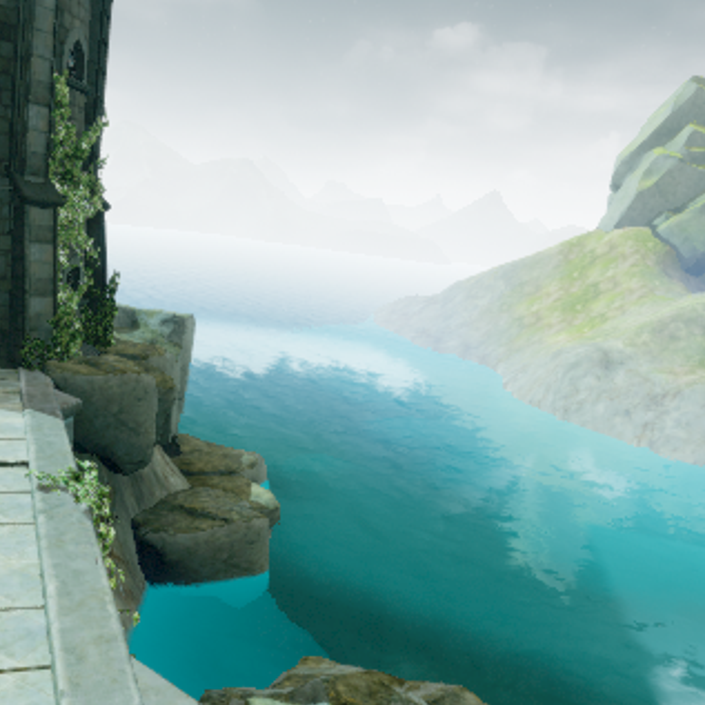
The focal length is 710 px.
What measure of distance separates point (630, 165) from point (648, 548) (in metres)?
45.9

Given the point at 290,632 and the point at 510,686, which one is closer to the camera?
the point at 290,632

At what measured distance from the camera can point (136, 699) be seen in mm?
5602

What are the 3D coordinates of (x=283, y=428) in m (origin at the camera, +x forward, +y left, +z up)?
(54.00, 5.55, -5.94)

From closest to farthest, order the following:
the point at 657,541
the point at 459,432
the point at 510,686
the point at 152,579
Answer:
the point at 152,579
the point at 510,686
the point at 657,541
the point at 459,432

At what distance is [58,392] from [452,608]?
980 inches

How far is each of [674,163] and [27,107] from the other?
63.5 metres

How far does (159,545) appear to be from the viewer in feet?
54.4

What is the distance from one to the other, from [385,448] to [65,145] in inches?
1362

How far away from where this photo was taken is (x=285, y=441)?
51302mm

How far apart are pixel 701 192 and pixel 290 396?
39475mm

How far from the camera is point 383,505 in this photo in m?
40.5

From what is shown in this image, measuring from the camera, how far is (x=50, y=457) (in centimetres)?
1043

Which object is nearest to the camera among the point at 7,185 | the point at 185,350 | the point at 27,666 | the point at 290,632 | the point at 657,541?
the point at 27,666

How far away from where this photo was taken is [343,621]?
98.1 ft

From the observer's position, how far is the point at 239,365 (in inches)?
2577

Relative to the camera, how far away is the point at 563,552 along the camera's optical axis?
33454mm

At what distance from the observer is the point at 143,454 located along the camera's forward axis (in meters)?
16.6

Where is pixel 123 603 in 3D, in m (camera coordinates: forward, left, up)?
(15.23, 5.22, -5.72)

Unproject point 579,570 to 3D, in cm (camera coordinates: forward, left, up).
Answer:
(3263, -971, -972)

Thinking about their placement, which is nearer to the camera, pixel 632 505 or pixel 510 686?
pixel 510 686

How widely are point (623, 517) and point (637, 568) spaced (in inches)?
123

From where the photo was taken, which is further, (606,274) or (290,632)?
(606,274)
